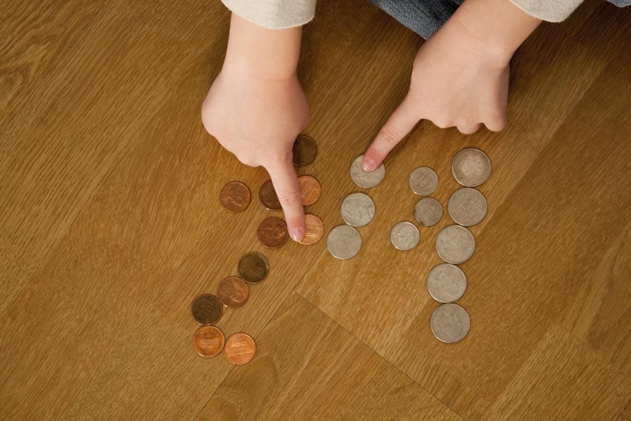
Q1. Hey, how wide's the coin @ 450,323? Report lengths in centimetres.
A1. about 2.4 centimeters

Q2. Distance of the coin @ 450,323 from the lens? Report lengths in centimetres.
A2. about 55.6 centimeters

